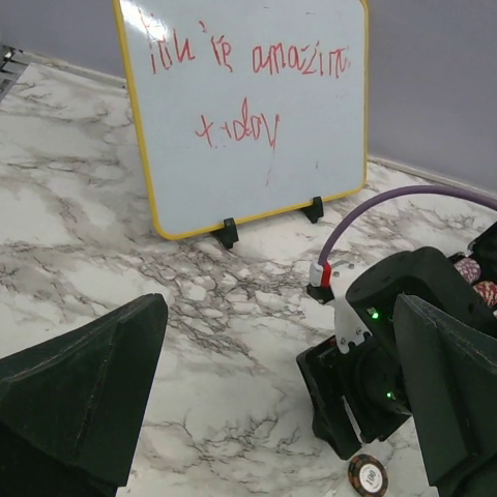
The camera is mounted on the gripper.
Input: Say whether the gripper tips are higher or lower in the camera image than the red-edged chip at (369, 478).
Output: Higher.
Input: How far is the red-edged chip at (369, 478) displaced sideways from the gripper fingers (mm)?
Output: 81 millimetres to the right.
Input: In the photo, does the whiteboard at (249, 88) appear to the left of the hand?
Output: Yes.
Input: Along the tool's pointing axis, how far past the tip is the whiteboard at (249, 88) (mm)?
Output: 387 millimetres.
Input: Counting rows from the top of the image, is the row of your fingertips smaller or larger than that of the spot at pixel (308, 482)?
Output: Smaller.
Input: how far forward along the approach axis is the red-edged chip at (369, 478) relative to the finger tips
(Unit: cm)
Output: 0.8 centimetres.
